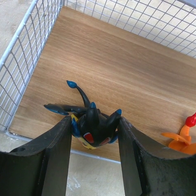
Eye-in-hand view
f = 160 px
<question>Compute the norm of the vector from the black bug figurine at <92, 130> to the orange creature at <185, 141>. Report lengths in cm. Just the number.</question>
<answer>12.3</answer>
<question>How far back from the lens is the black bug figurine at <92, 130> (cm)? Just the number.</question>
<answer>12.6</answer>
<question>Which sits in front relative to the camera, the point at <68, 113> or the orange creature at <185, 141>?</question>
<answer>point at <68, 113></answer>
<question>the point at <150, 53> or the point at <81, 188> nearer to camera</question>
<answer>point at <81, 188></answer>
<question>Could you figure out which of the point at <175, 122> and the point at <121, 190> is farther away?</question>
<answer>point at <175, 122></answer>
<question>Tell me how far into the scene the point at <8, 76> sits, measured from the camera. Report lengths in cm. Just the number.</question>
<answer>19.4</answer>
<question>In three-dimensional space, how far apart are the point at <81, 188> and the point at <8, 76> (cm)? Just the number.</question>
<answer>15.8</answer>
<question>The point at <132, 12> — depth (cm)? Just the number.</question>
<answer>22.7</answer>
